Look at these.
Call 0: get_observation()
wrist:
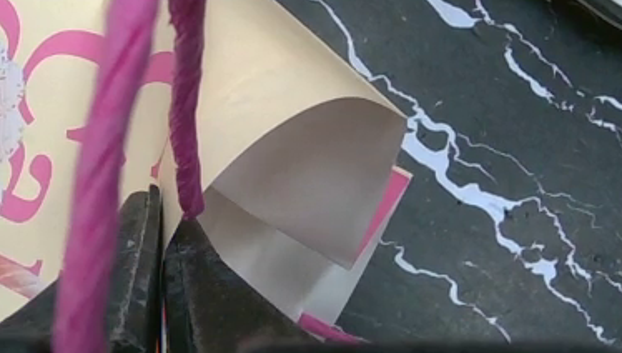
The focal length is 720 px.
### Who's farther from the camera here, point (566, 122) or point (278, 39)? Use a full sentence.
Comparing how far point (566, 122) and point (278, 39) are from the camera, the farther is point (566, 122).

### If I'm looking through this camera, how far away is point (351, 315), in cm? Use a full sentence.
From where the picture was taken, point (351, 315) is about 28.9 cm away.

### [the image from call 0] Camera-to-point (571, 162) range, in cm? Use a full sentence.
Point (571, 162) is at a depth of 30.9 cm.

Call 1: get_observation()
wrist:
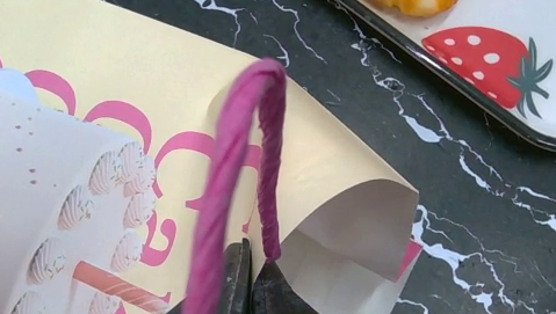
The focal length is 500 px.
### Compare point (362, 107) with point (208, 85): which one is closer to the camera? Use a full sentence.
Between point (362, 107) and point (208, 85), the lens is nearest to point (208, 85).

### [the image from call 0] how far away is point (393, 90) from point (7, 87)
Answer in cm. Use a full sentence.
Going straight from point (7, 87) to point (393, 90) covers 17.7 cm.

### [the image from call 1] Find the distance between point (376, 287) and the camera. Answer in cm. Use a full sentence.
In camera coordinates, point (376, 287) has a depth of 28.0 cm.

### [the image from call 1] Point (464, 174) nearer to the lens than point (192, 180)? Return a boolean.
False

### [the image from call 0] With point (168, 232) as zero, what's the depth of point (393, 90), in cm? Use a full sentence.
Relative to point (168, 232), point (393, 90) is further back by 18.0 cm.

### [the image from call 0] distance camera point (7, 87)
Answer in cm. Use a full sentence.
The z-distance from the camera to point (7, 87) is 16.0 cm.

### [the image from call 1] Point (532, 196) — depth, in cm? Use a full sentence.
The photo places point (532, 196) at a depth of 31.4 cm.

